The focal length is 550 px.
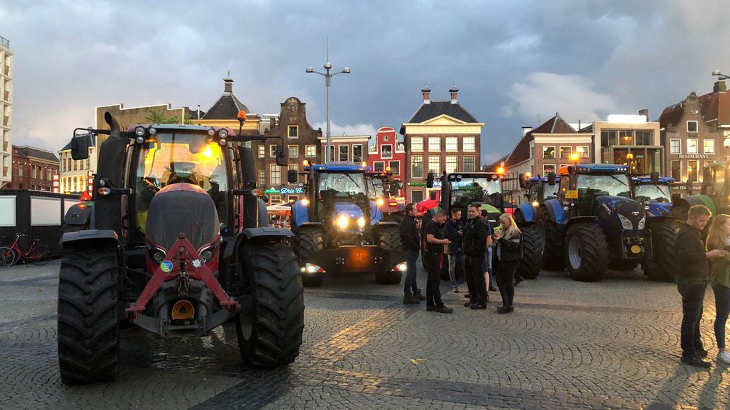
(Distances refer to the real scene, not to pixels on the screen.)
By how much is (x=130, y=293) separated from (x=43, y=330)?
3037mm

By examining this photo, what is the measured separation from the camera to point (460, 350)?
5.98m

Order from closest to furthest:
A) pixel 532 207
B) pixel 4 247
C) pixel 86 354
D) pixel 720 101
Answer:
pixel 86 354 → pixel 532 207 → pixel 4 247 → pixel 720 101

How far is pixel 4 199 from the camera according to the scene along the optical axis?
18.3 metres

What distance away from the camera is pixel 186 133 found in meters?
5.77

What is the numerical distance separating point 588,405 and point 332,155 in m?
45.1

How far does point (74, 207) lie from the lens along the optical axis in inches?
439

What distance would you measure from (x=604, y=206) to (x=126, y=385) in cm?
1037

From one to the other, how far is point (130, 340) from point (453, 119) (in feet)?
146

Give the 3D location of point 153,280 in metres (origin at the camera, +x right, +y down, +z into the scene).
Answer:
(-1.75, 0.63, 4.53)

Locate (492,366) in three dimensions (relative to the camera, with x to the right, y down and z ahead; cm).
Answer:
(124, 157, 533)

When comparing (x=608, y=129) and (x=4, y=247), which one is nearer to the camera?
(x=4, y=247)

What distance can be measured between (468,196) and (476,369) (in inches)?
345

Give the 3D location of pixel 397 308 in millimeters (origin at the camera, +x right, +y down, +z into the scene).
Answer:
(509, 1644, 8695)

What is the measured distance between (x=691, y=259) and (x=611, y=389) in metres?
1.74

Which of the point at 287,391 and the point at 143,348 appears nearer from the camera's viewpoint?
the point at 287,391

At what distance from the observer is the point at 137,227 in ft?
18.0

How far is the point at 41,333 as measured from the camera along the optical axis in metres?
6.91

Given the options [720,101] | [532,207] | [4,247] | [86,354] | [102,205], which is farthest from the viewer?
[720,101]

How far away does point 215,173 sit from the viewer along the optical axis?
5793 mm

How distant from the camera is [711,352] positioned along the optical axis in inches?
231

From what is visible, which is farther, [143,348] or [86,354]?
[143,348]

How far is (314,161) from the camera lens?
4916cm
